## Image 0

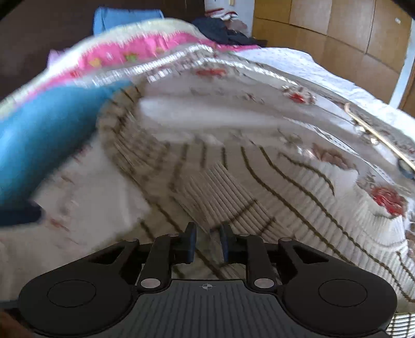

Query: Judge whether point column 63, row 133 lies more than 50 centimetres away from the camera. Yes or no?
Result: no
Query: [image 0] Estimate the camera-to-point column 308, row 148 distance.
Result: 29 centimetres
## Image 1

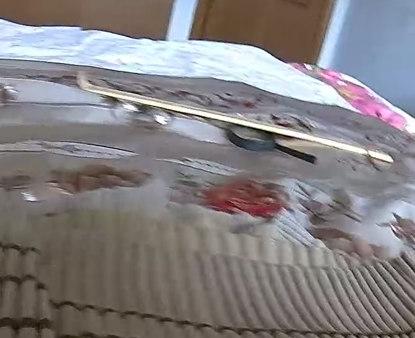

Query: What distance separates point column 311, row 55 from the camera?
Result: 304 centimetres
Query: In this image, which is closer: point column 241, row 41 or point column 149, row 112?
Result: point column 149, row 112
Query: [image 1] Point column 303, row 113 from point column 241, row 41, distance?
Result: 223 centimetres
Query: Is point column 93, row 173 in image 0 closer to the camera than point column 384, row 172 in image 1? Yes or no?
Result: yes
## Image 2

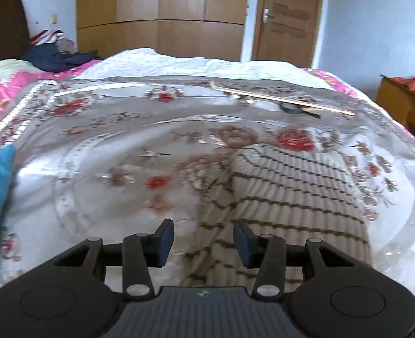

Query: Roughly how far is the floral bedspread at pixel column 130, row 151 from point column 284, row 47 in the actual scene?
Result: 281 centimetres
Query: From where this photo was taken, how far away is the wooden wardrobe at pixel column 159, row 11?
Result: 162 centimetres
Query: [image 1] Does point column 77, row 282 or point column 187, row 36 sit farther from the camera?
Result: point column 187, row 36
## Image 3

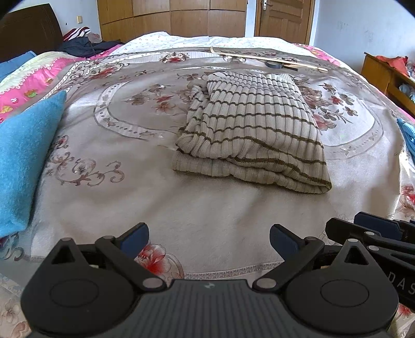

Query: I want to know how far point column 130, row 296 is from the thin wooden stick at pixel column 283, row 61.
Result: 77 centimetres
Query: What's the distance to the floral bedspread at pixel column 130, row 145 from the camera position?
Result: 25 centimetres
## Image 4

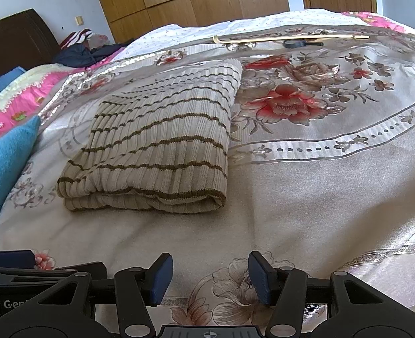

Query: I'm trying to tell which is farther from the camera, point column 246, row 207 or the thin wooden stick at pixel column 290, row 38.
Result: the thin wooden stick at pixel column 290, row 38
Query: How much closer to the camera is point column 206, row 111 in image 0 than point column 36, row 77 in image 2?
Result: 27 centimetres
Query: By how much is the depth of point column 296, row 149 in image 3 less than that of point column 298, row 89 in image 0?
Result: 25 centimetres
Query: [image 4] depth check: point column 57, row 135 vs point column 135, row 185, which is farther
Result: point column 57, row 135
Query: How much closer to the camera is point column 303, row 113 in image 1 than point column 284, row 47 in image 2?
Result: 166 centimetres
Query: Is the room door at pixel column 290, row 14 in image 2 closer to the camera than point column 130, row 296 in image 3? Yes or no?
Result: no
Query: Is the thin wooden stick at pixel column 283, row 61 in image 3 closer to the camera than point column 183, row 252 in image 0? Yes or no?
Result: no
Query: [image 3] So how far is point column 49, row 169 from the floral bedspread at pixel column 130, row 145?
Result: 13 centimetres
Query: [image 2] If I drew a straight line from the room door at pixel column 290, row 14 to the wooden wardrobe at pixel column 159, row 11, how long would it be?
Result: 163 centimetres
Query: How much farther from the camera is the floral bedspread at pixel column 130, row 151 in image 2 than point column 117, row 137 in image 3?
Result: 7 centimetres
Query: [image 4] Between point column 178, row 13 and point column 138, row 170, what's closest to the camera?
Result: point column 138, row 170
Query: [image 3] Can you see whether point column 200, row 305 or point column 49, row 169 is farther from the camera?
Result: point column 49, row 169
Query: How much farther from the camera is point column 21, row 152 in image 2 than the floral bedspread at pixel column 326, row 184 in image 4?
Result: 10 centimetres
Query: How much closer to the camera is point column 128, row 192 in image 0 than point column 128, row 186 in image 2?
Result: 5 centimetres
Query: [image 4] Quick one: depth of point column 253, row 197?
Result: 20 centimetres
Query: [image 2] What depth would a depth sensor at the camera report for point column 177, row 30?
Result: 176 centimetres
